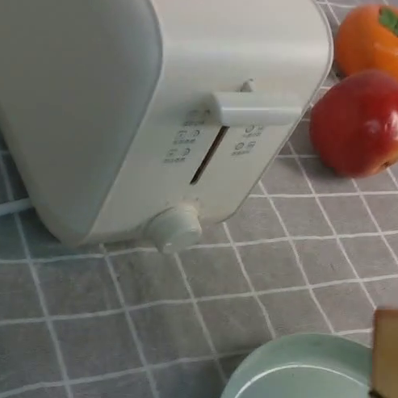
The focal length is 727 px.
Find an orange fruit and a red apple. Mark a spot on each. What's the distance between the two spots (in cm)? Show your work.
Orange fruit: at (383, 41), depth: about 61.5 cm
Red apple: at (362, 123), depth: about 53.3 cm
Difference across the image: about 9.3 cm
Depth difference = 61.5 - 53.3 = 8.2 cm
Distance = sqrt(difference across the image^2 + depth difference^2) = sqrt(9.3^2 + 8.2^2) = 12.4 cm
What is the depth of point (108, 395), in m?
0.401
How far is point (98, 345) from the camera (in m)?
0.415
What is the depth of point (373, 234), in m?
0.574
